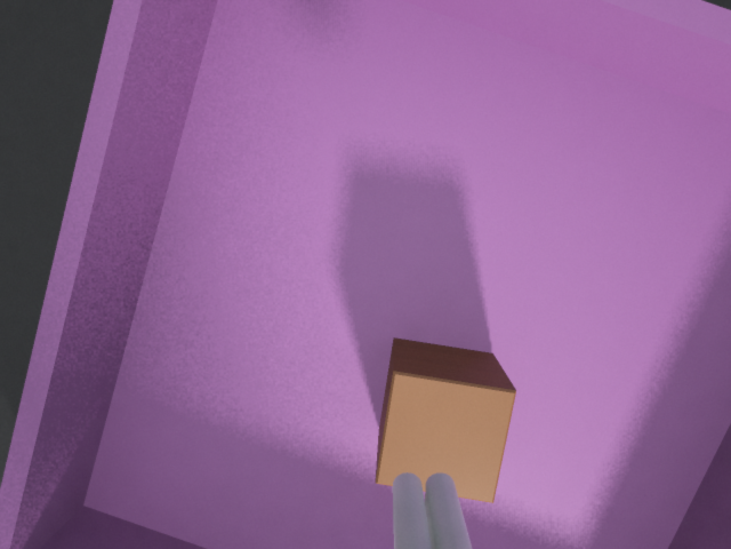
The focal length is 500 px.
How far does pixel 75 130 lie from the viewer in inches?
7.69

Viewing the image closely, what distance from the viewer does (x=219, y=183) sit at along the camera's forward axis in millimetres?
192

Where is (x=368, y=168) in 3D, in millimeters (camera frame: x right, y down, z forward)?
(1, -40, 188)

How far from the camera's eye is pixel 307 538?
0.21m

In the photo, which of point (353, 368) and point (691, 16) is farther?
point (353, 368)

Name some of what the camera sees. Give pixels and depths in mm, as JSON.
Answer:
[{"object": "tray", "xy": [371, 229], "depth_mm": 191}, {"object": "cube", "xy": [444, 416], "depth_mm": 160}]

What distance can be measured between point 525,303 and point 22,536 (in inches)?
7.91

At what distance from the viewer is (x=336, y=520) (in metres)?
0.21

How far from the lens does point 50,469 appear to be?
17.8 centimetres

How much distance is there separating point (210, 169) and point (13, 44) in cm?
9.0

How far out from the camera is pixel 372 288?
19.5 cm

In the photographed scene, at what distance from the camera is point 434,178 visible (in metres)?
0.19

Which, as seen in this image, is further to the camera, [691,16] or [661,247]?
[661,247]

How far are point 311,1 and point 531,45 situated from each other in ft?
0.27

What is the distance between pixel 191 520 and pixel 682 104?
10.08 inches

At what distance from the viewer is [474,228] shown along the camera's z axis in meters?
0.19

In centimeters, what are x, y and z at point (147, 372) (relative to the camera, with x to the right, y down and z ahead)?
(-9.0, 4.1, 20.6)

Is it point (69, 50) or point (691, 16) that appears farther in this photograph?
point (69, 50)
